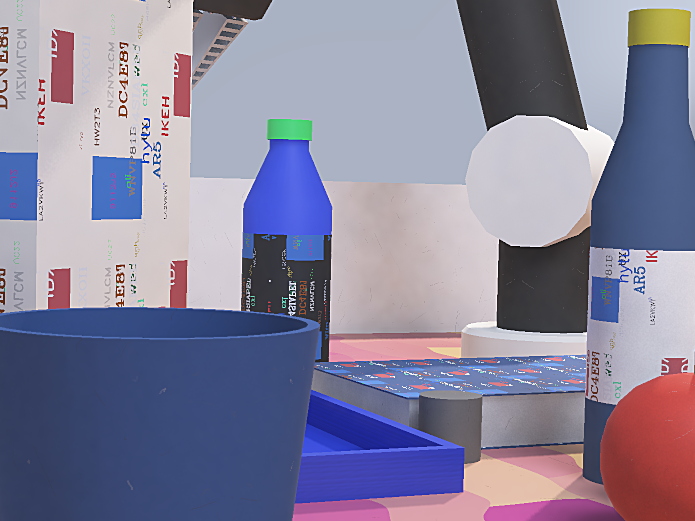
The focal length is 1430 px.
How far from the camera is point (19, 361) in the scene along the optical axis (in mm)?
322

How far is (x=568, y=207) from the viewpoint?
1062mm

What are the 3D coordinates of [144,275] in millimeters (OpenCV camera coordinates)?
(-140, 10, 983)

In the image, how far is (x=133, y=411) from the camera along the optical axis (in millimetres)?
315

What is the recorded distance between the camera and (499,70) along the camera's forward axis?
1100 millimetres

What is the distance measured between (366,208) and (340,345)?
17.0 cm

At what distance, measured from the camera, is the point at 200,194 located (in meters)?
1.34

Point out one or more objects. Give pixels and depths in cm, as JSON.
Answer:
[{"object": "cylinder", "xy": [453, 419], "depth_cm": 73.6}, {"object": "bottle", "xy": [288, 233], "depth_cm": 91.8}]

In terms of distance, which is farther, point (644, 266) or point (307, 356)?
point (644, 266)

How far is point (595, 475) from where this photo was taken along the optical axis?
2.290 feet

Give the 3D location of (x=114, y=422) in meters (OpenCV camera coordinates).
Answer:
(-0.051, 0.036, 0.316)

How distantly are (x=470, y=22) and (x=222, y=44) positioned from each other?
264 mm

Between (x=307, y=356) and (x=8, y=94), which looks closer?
(x=307, y=356)

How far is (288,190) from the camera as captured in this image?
3.022ft

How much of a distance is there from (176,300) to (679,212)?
1.475ft

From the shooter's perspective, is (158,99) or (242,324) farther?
(158,99)

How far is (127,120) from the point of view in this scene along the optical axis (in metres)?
0.95

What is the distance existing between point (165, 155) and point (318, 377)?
0.720 feet
